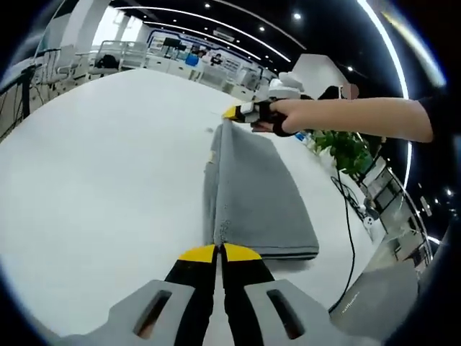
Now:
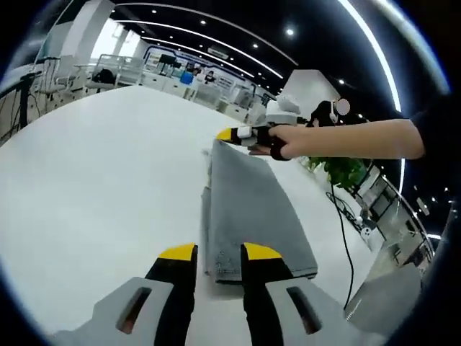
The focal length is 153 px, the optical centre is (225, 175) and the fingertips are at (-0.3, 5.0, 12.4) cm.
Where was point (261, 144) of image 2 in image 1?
[264, 120]
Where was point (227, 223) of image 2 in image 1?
[230, 198]
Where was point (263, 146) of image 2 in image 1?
[266, 123]
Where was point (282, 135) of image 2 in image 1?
[283, 108]
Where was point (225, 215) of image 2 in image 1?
[228, 190]
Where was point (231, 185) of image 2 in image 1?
[235, 161]
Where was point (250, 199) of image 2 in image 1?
[253, 175]
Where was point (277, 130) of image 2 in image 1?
[278, 104]
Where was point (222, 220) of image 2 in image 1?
[225, 195]
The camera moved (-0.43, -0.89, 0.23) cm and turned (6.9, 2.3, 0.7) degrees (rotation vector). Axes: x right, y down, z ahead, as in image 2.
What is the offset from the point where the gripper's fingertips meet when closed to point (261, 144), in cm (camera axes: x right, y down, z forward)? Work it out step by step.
In image 1: (264, 120)
Lens distortion: small
Corrected for the turn = (264, 120) rotated by (-6.9, -2.3, -0.7) degrees = (256, 140)
Parallax in x = 256 − 261 = -5 px, too small to triangulate
Depth by eye ≈ 31.9 cm
Right of the camera ≈ 7.8 cm
Down from the camera ≈ -6.7 cm
From the fingertips = (right, down, depth) − fingertips = (7.8, -6.7, 31.9) − (-0.3, 5.0, 12.4) = (8.1, -11.7, 19.5) cm
Between the fingers? no
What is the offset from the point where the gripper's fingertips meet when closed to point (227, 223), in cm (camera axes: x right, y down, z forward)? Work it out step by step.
In image 1: (230, 198)
Lens distortion: small
Corrected for the turn = (230, 198) rotated by (-6.9, -2.3, -0.7) degrees = (224, 217)
Parallax in y = 217 − 223 = -6 px, too small to triangulate
Depth by eye ≈ 18.2 cm
Right of the camera = (x − centre x) × depth / focal length = (227 − 225) × 18.2 / 153 = 0.2 cm
Down from the camera = (y − centre y) × depth / focal length = (223 − 175) × 18.2 / 153 = 5.7 cm
From the fingertips = (right, down, depth) − fingertips = (0.2, 5.7, 18.2) − (-0.3, 5.0, 12.4) = (0.5, 0.7, 5.8) cm
Between the fingers? no
